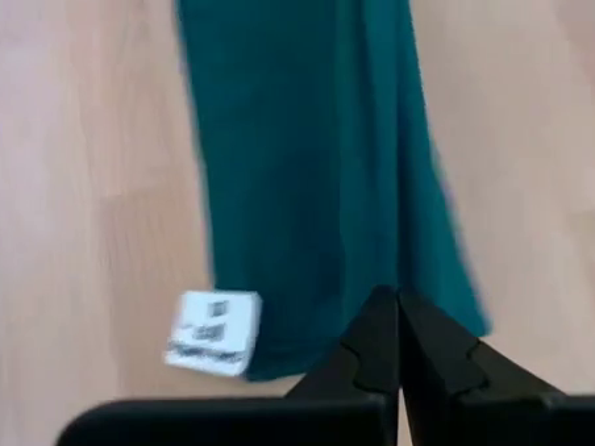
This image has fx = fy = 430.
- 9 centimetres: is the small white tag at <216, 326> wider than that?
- No
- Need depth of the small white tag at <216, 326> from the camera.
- Approx. 20.3 centimetres
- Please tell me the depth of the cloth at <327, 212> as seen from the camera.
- Approx. 22.1 centimetres
